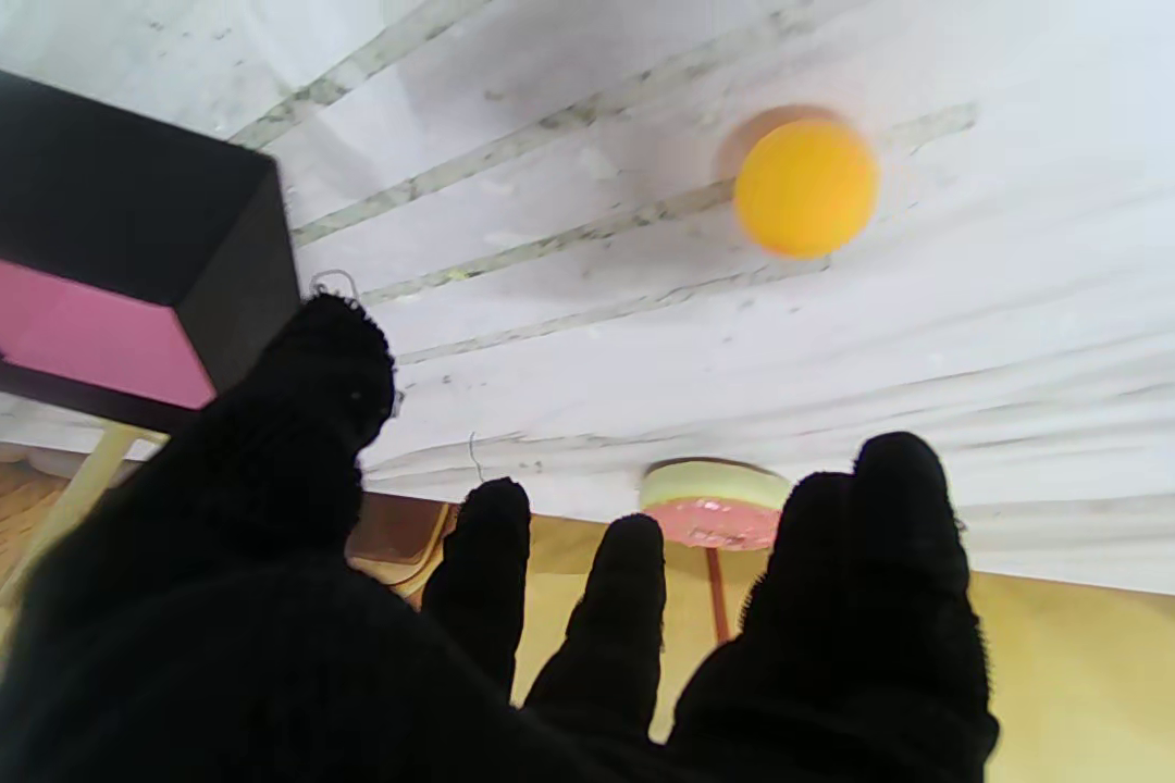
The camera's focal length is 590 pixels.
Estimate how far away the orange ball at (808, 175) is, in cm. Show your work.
True span ≈ 3.8 cm
Opposite edges: (791, 254), (821, 120)
Span in the image = √((821 - 791)² + (254 - 120)²) = 137 px
Depth = focal length · true span / span in the image = 590 · 3.8 / 137 = 16.4 cm
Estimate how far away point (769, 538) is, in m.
0.382
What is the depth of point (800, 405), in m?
0.305
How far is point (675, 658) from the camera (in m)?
0.502
